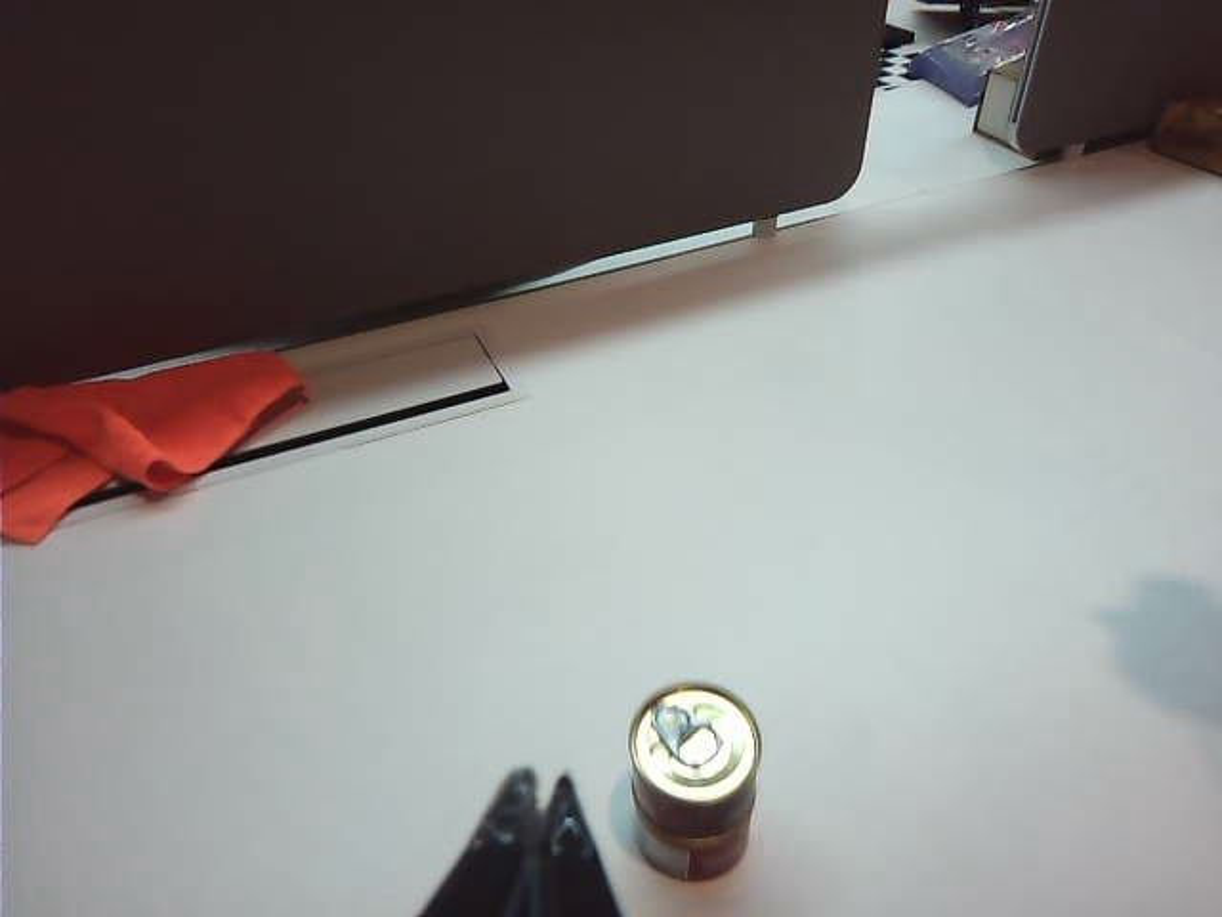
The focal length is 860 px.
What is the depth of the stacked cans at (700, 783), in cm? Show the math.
Actual size ~ 5.2 cm
Endpoints: (629, 783), (757, 783)
Apparent size = 757 - 629 = 128 px
Depth = focal length * actual size / apparent size = 860 * 5.2 / 128 = 34.9 cm
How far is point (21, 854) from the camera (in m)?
0.398
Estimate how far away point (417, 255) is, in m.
0.704
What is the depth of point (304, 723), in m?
0.449
